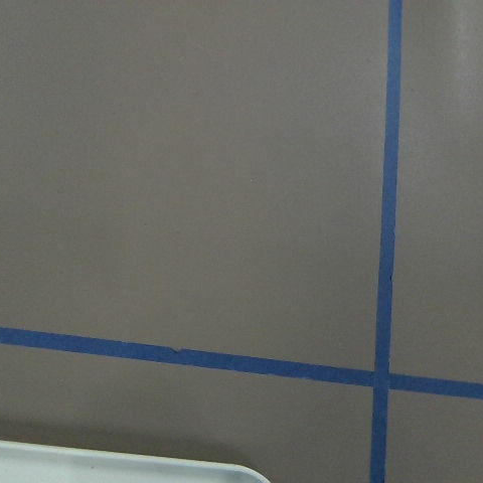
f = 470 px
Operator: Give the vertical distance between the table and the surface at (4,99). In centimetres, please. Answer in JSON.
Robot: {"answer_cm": 0.0}
